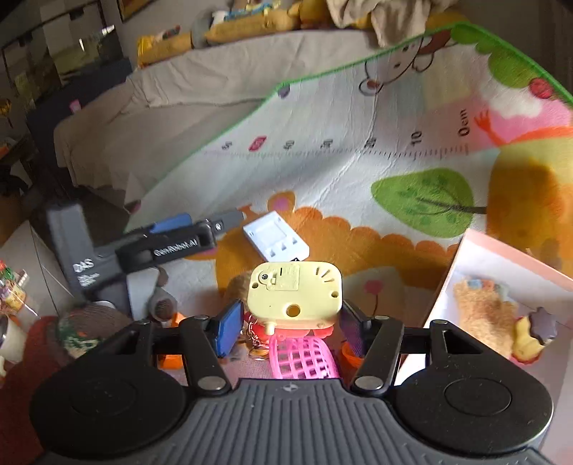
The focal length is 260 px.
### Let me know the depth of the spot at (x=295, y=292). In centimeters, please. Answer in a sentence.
Judging by eye, the spot at (x=295, y=292) is 12.8 cm from the camera.

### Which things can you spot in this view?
I can see black gripper fingers, a colorful printed fabric surface, a white bin with soft toys in it, and a jumble of small colorful items.

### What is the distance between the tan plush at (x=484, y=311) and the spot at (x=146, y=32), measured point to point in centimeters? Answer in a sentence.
The straight-line distance between the tan plush at (x=484, y=311) and the spot at (x=146, y=32) is 224.2 cm.

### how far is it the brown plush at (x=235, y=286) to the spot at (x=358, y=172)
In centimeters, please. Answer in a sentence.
Between the brown plush at (x=235, y=286) and the spot at (x=358, y=172), the distance is 28.3 cm.

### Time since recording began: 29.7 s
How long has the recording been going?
29.7 s

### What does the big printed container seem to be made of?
It seems to be made of soft fabric.

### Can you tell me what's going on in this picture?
A black gripper reaches toward a pile of colorful toy-like items in front of a cartoon-printed fabric surface, with a white bin holding soft toys off to the right.

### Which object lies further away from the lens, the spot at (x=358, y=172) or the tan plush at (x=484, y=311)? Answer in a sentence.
In this photo, of the spot at (x=358, y=172) and the tan plush at (x=484, y=311), the more distant one is the spot at (x=358, y=172).

